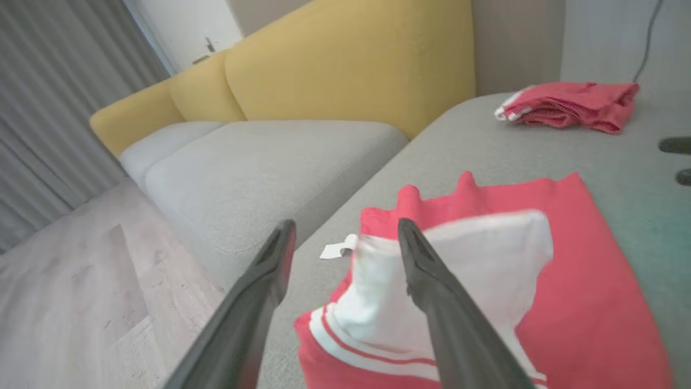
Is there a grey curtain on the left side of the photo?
Yes, there is.

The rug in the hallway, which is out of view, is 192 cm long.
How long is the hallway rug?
The hallway rug is 192 cm long.

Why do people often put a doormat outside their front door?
People use a doormat to wipe dirt off their shoes before coming inside.

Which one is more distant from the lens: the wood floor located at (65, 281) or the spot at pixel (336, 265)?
wood floor located at (65, 281)

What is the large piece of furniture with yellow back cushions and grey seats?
It is a sofa.

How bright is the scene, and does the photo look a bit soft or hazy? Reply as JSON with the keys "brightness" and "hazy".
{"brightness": "bright", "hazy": true}

